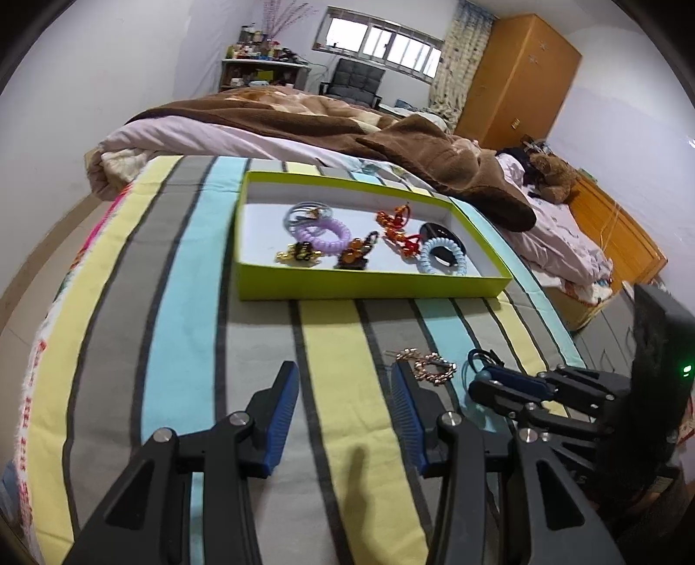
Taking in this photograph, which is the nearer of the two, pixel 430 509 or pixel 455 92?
pixel 430 509

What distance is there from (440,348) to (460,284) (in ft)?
0.227

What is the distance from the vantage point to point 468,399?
177mm

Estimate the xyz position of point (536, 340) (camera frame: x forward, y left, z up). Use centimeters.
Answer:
(25.0, -22.5, -4.9)

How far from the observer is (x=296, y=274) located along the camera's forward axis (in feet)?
0.569

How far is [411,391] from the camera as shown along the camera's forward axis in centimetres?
9.3

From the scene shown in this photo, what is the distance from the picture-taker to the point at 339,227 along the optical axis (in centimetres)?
25.7

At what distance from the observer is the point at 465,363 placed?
200 millimetres

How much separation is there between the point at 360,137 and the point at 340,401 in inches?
28.34

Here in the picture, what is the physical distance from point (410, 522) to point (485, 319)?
0.204m

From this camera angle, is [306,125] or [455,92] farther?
[455,92]

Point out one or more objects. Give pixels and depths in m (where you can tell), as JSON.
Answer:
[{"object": "gold chain bracelet", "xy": [430, 367]}, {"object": "lime-green tray", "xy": [369, 289], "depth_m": 0.206}, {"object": "brown quilt", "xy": [348, 126], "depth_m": 0.690}, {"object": "wooden wardrobe", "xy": [517, 74]}]

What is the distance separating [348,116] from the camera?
3.059 feet

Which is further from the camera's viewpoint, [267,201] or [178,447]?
[267,201]

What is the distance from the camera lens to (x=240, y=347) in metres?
0.157

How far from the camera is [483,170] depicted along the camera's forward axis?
1.855ft

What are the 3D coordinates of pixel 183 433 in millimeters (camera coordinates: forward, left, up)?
(111, 85, -71)

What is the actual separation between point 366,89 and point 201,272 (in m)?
2.562
